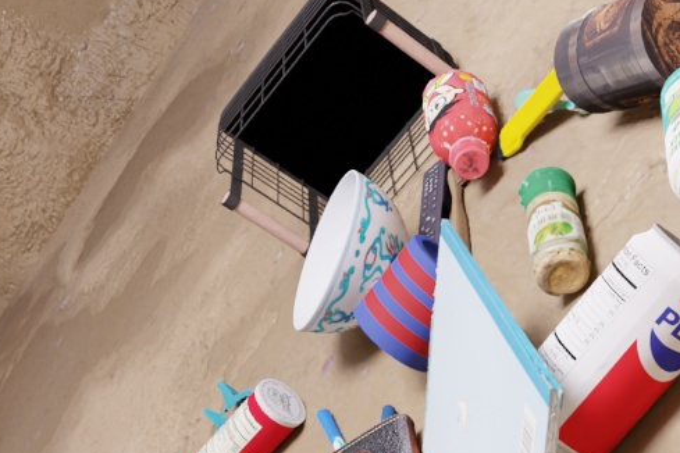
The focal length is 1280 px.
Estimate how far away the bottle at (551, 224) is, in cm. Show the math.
Endpoints: (543, 166), (568, 296)
Physical size ≈ 9.3 cm
Apparent size = sqrt((568 - 543)^2 + (296 - 166)^2) = 132 px
Depth = focal length * physical size / apparent size = 1280 * 9.3 / 132 = 90.2 cm
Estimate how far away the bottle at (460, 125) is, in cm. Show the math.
Endpoints: (444, 72), (479, 178)
Physical size ≈ 9.7 cm
Apparent size = sqrt((479 - 444)^2 + (178 - 72)^2) = 112 px
Depth = focal length * physical size / apparent size = 1280 * 9.7 / 112 = 110.9 cm
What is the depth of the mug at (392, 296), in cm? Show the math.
Endpoints: (421, 233), (409, 368)
Physical size ≈ 10.5 cm
Apparent size = sqrt((421 - 409)^2 + (368 - 233)^2) = 136 px
Depth = focal length * physical size / apparent size = 1280 * 10.5 / 136 = 98.8 cm
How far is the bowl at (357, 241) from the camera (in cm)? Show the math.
Endpoints: (376, 184), (296, 330)
Physical size ≈ 14.3 cm
Apparent size = sqrt((376 - 296)^2 + (330 - 184)^2) = 166 px
Depth = focal length * physical size / apparent size = 1280 * 14.3 / 166 = 110.3 cm
